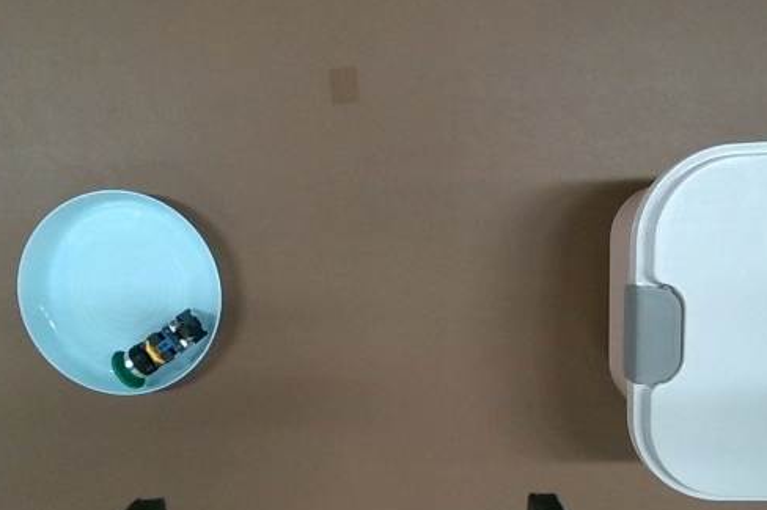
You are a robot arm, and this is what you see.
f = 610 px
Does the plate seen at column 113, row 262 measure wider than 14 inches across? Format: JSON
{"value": false}
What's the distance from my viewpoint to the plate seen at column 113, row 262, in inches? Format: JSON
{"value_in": 22}
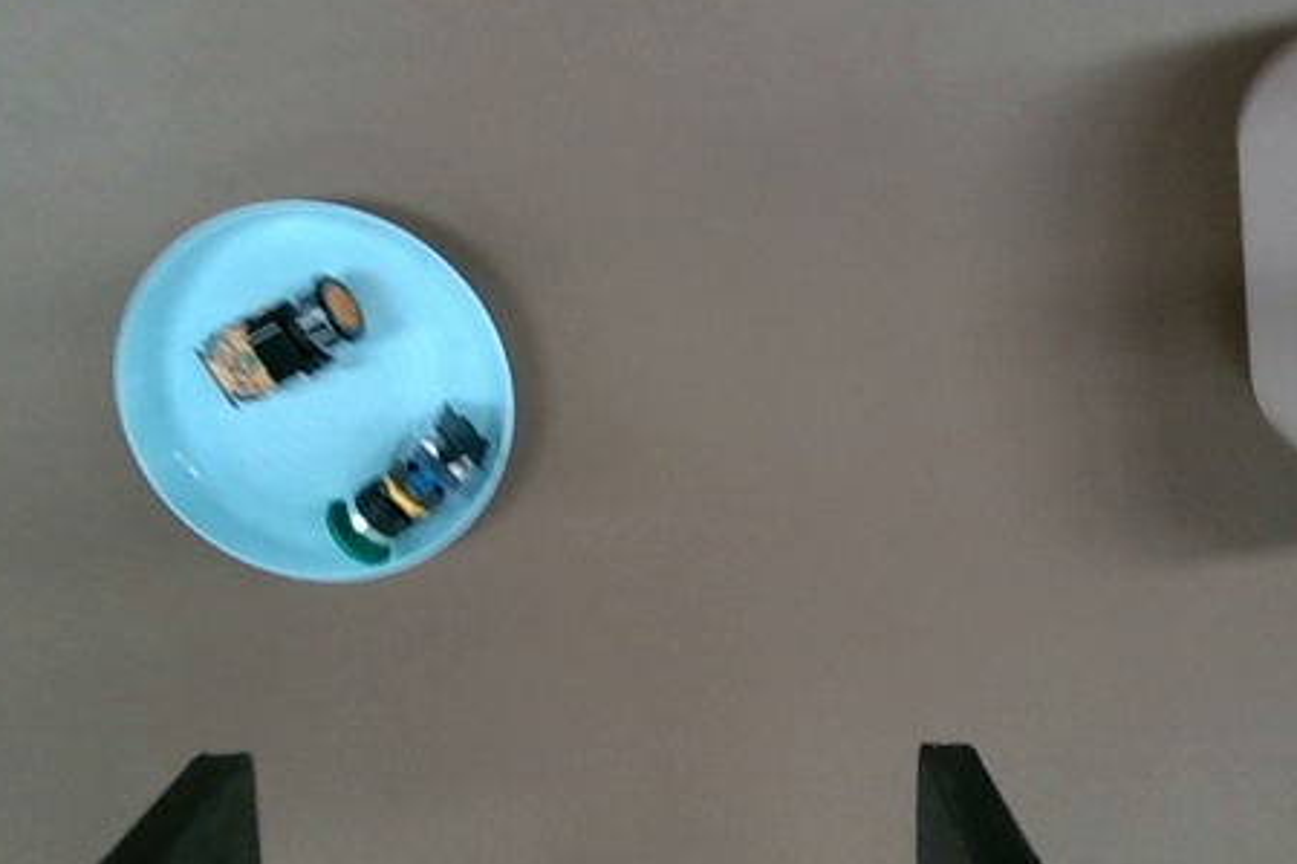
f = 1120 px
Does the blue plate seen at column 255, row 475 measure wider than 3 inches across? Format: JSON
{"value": true}
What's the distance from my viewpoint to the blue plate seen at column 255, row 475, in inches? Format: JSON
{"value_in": 22}
